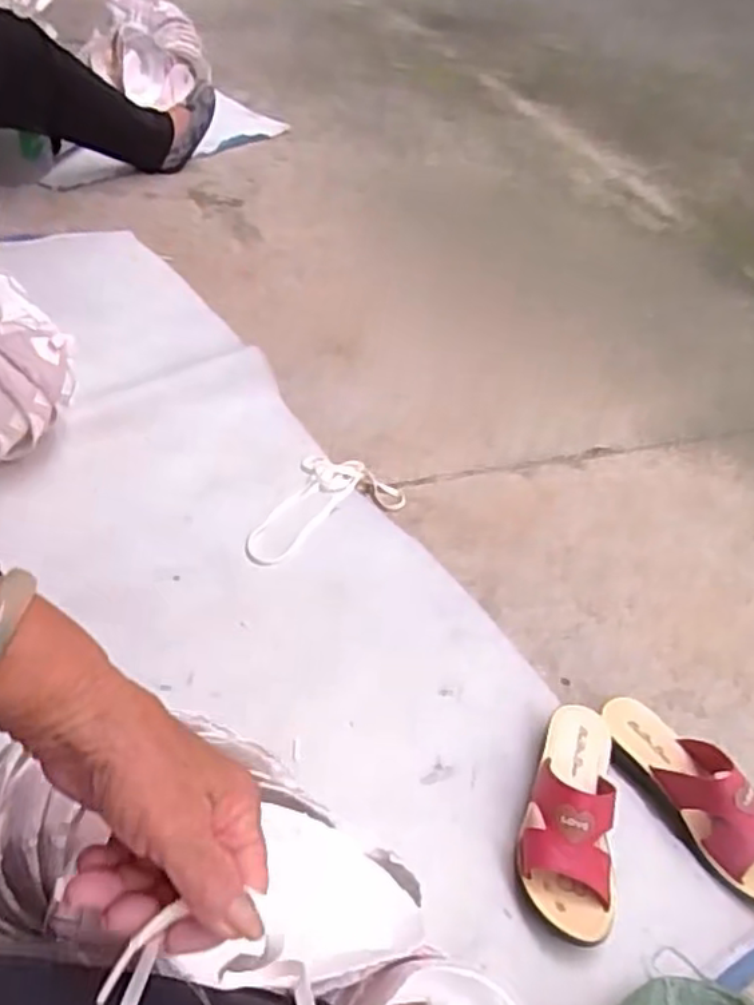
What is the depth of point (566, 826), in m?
0.733
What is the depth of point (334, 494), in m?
1.086
